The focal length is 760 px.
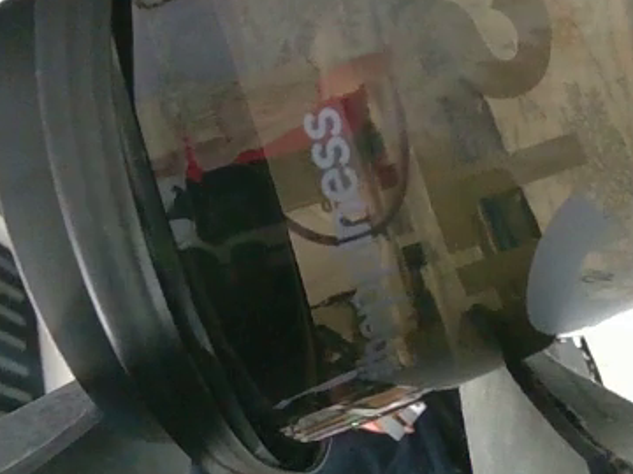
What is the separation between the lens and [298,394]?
8.7 cm

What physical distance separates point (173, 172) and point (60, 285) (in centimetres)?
1.7

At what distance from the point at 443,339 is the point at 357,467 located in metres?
1.017

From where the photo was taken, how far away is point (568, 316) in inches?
3.74

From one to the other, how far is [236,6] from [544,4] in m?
0.034

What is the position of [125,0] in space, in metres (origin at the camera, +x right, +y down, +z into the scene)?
(-0.020, -0.025, 0.080)

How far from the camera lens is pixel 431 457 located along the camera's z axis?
105.6cm

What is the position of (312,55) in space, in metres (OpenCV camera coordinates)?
(0.000, -0.019, 0.080)

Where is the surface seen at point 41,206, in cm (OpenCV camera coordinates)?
(-2.8, -0.3, 7.8)

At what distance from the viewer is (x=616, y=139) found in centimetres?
8.4

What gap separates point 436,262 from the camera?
0.084m

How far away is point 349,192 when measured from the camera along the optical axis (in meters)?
0.080

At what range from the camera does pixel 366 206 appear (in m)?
0.081

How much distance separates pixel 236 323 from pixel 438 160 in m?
0.028

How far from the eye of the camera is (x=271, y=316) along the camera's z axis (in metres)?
0.081

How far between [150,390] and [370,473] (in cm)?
102.7

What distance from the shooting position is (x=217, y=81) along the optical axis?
0.078 meters

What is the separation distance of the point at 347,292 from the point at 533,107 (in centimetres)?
2.9
